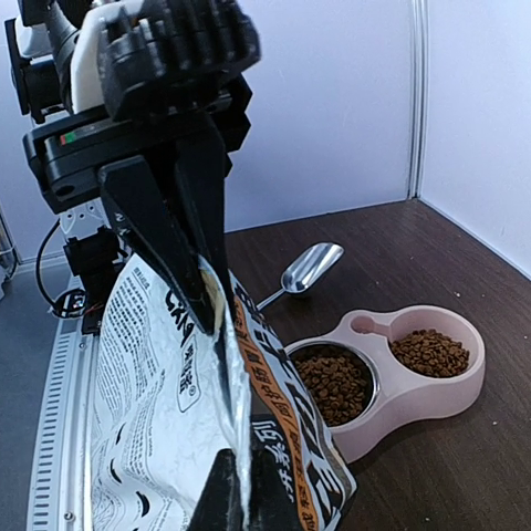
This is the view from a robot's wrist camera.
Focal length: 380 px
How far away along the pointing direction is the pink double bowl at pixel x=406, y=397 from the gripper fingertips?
0.208m
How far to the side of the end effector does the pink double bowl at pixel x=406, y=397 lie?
right 0.177m
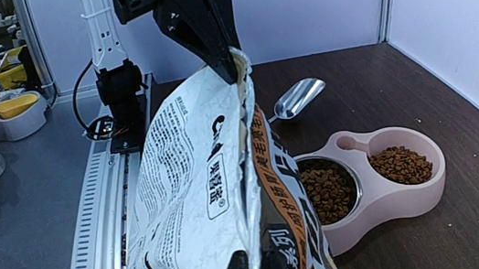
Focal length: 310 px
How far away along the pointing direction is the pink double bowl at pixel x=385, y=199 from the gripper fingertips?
0.223m
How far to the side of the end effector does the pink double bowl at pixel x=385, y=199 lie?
right 0.177m
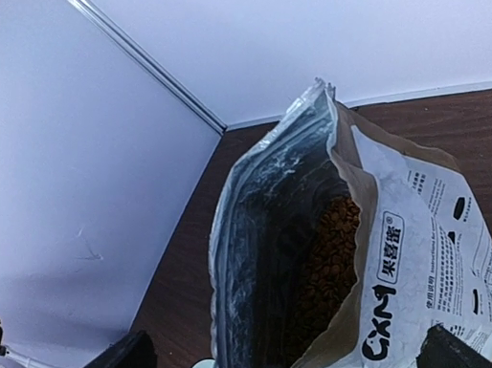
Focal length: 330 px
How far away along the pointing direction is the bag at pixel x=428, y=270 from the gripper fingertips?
0.075m
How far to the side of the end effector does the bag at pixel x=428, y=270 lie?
right 0.085m
